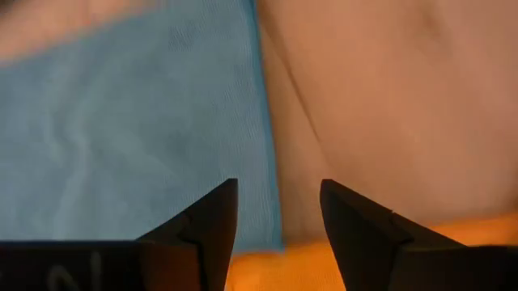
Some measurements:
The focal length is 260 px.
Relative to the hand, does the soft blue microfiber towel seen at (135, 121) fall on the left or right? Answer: Left.
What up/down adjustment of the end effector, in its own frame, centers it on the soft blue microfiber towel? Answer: Up: 0.2 inches.
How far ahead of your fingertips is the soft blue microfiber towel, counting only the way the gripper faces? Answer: ~4.0 inches.
